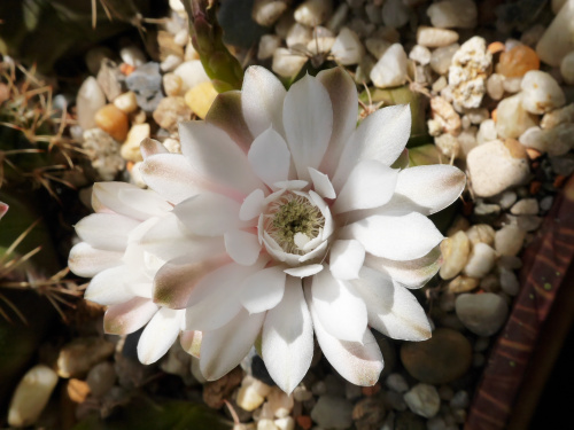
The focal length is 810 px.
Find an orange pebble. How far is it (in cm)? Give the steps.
Pixel: (518, 61)
Edge pixels: (496, 69), (537, 55)
Apparent size = sqrt((537 - 496)^2 + (69 - 55)^2) = 43 px
Physical size: about 1.1 cm
Depth = focal length * physical size / apparent size = 810 * 1.1 / 43 = 20.7 cm
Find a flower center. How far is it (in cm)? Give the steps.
Pixel: (293, 221)
Edge pixels: (288, 192), (299, 253)
Apparent size = sqrt((299 - 288)^2 + (253 - 192)^2) = 62 px
Physical size: about 1.1 cm
Depth = focal length * physical size / apparent size = 810 * 1.1 / 62 = 14.4 cm
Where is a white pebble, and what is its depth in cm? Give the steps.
Pixel: (390, 68)
Edge pixels: (380, 87), (402, 46)
Apparent size = sqrt((402 - 380)^2 + (87 - 46)^2) = 47 px
Physical size: about 1.1 cm
Depth = focal length * physical size / apparent size = 810 * 1.1 / 47 = 19.0 cm
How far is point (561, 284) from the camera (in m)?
0.183
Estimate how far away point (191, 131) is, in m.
0.133
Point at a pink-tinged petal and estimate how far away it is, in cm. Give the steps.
Pixel: (288, 338)
Edge pixels: (285, 391), (293, 278)
Apparent size = sqrt((293 - 285)^2 + (391 - 278)^2) = 113 px
Physical size: about 1.9 cm
Depth = focal length * physical size / apparent size = 810 * 1.9 / 113 = 13.6 cm
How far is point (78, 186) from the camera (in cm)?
23.4
